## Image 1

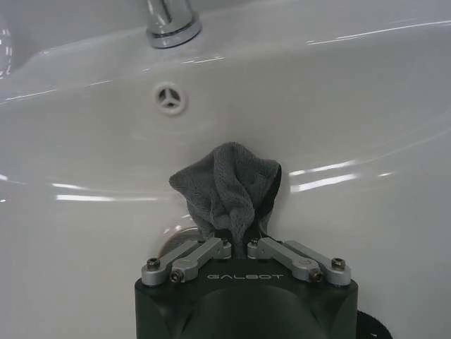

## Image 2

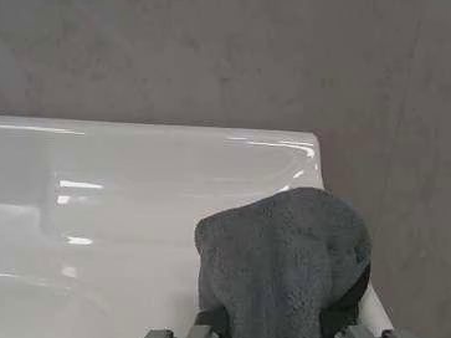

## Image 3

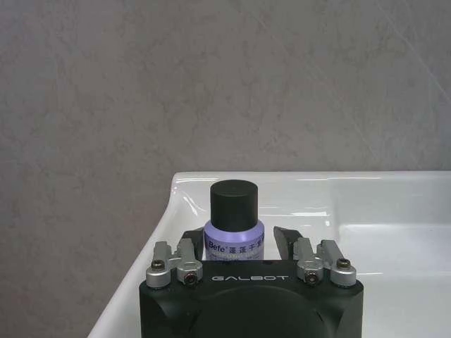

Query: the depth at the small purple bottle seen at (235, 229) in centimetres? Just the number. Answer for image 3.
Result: 18.7
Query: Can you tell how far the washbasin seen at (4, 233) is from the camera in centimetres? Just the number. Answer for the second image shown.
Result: 37.7
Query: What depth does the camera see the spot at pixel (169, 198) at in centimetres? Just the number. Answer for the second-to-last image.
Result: 39.0
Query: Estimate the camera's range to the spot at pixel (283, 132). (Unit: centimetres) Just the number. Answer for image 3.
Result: 37.3
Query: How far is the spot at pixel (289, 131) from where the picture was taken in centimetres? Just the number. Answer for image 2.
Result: 42.1
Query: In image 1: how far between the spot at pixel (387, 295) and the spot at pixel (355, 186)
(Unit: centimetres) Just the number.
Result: 7.8
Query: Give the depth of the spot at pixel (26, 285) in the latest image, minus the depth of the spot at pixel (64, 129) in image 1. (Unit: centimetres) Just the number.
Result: 23.1
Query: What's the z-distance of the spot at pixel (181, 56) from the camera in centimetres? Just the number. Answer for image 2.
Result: 40.5
